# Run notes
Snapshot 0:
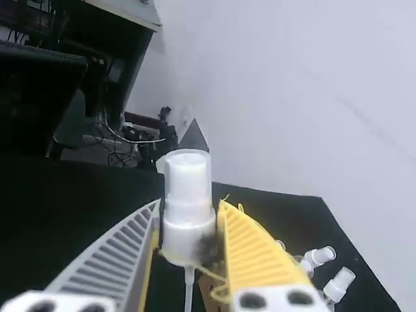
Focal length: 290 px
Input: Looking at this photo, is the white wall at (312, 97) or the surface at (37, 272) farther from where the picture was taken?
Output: The white wall at (312, 97)
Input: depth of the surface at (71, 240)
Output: Around 41.9 cm
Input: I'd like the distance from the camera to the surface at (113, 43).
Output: Around 167.2 cm
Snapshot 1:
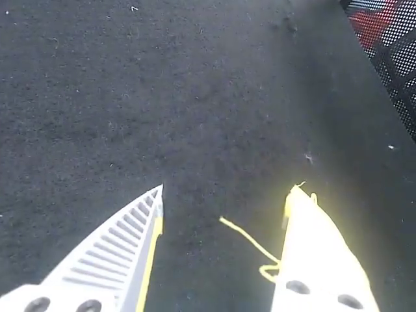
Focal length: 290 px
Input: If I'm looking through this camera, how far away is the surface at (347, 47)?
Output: Around 40.0 cm
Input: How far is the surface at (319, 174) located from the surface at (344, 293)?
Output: Around 22.5 cm
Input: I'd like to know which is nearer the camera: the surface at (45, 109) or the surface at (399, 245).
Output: The surface at (45, 109)
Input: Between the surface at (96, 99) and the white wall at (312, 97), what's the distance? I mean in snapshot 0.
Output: Around 137.0 cm
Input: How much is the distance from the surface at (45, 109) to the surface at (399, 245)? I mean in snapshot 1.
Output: Around 34.8 cm
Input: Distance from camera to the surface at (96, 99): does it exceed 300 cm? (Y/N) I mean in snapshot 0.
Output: N
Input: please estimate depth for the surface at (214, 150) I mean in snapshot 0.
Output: Around 131.5 cm
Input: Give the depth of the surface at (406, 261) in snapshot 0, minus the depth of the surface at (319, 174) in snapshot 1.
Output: 32.8 cm
